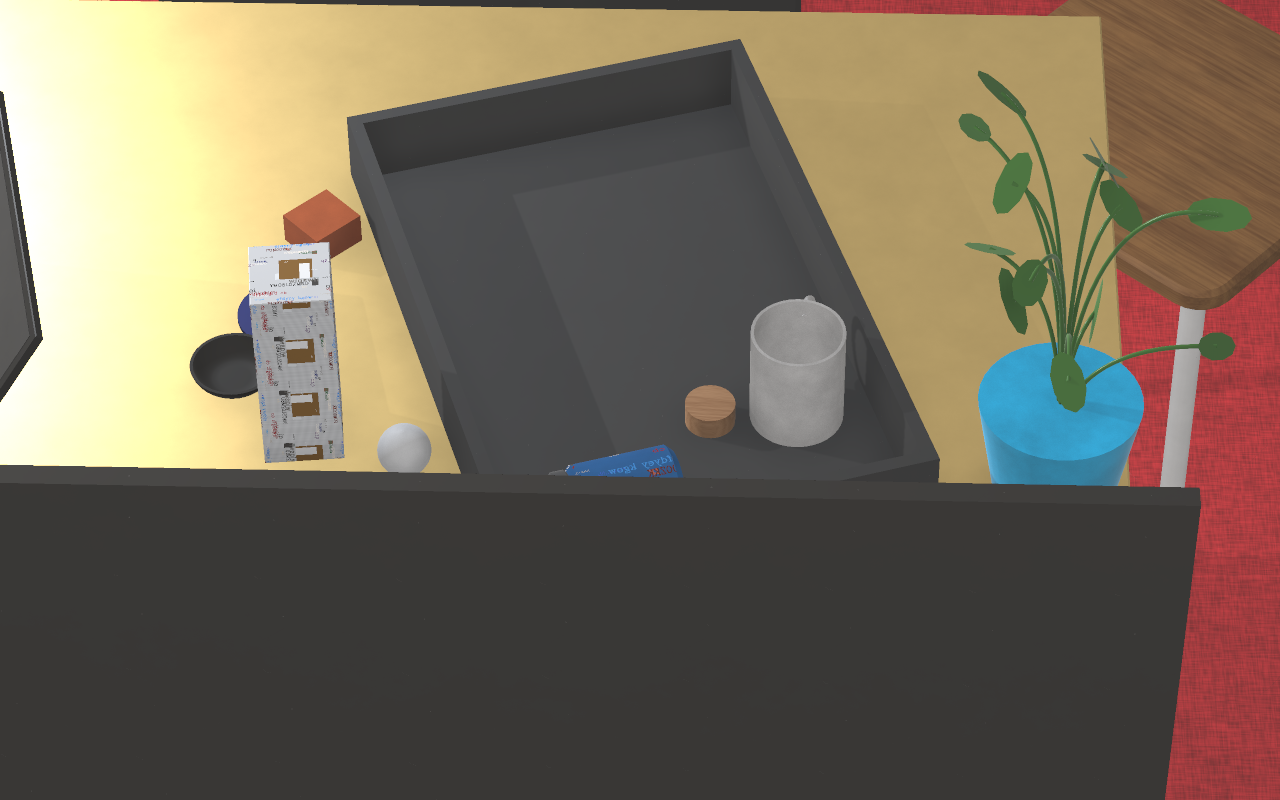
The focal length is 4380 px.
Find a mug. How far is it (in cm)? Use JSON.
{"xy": [797, 372], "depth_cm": 396.9}
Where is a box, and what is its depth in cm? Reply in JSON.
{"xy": [296, 352], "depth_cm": 393.4}
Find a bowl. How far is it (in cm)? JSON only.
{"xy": [226, 366], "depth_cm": 411.6}
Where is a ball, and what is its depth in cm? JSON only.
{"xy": [404, 448], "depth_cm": 398.4}
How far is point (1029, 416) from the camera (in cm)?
388.3
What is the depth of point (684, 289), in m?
4.186
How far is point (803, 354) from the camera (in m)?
4.071
